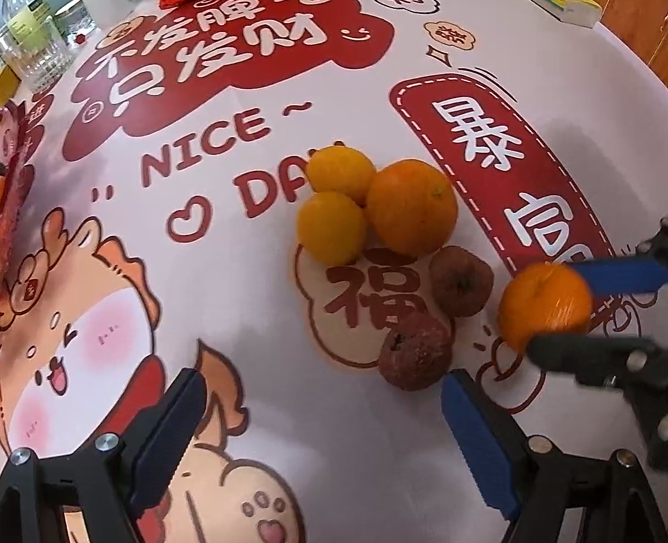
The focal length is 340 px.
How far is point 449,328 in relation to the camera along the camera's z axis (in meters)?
0.156

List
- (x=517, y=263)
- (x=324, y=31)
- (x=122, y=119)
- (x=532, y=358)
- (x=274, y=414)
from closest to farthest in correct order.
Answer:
(x=532, y=358) < (x=274, y=414) < (x=517, y=263) < (x=122, y=119) < (x=324, y=31)

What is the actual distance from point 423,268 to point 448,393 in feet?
0.247

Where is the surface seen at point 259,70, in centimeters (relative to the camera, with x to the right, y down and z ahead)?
(-5.7, -16.1, 23.2)

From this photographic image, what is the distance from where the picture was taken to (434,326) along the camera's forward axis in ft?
0.438

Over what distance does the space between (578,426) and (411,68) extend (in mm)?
269

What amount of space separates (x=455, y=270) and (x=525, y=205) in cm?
8.6

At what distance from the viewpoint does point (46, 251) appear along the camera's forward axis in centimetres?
17.9

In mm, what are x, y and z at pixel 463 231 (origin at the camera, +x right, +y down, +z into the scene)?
(71, -22, 175)

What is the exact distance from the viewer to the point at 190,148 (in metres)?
0.203

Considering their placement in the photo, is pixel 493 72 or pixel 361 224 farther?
pixel 493 72

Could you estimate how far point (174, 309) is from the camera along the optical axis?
0.162 m

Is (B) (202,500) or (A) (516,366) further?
(A) (516,366)

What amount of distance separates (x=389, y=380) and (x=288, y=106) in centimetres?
18.5

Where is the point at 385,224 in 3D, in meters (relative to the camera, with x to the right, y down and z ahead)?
(0.022, -0.020, 0.145)

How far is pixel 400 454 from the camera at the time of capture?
5.34 inches

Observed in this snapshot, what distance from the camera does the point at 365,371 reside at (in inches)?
5.91

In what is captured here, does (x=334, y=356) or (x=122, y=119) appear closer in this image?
(x=334, y=356)

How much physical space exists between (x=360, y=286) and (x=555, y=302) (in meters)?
0.091

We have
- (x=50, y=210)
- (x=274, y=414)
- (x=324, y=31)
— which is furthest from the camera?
(x=324, y=31)

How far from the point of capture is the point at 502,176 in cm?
18.9

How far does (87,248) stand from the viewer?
7.00 inches

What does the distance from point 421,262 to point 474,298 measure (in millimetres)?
38
